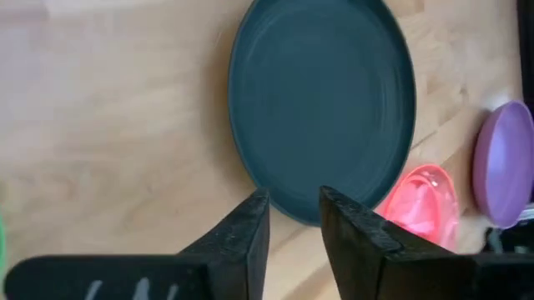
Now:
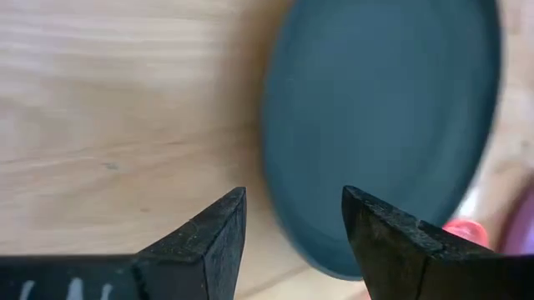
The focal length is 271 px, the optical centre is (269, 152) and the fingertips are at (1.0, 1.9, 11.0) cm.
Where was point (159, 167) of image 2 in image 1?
[179, 182]
